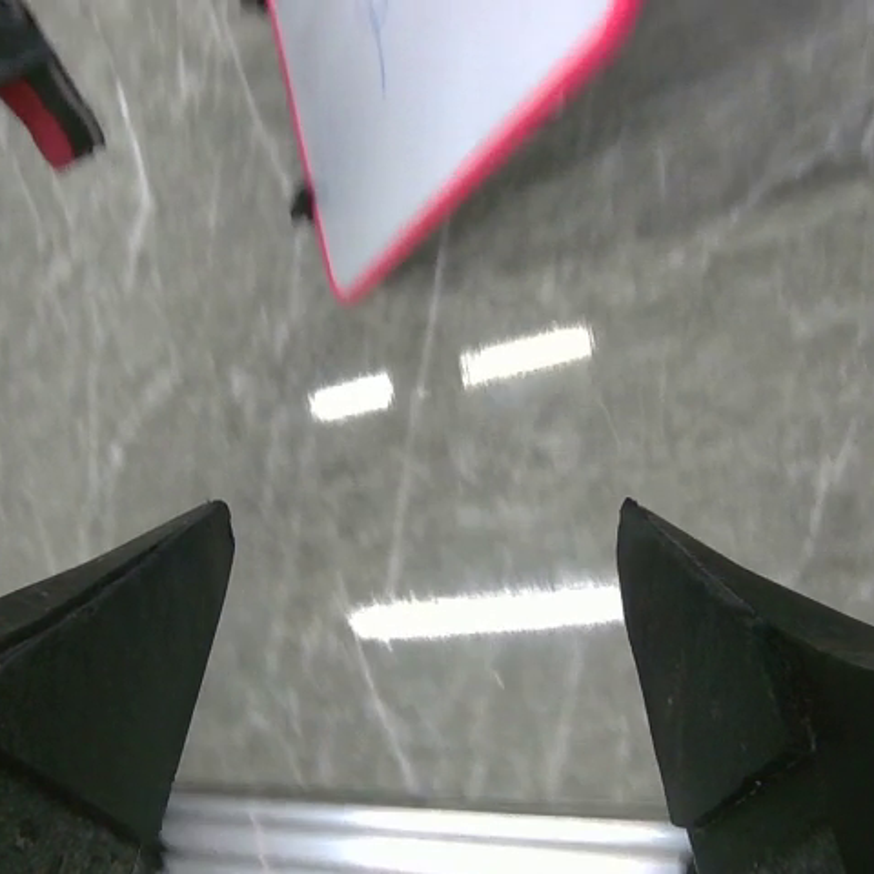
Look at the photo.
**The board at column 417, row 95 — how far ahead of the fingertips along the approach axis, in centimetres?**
about 22.5 centimetres

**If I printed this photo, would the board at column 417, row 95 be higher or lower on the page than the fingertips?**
higher

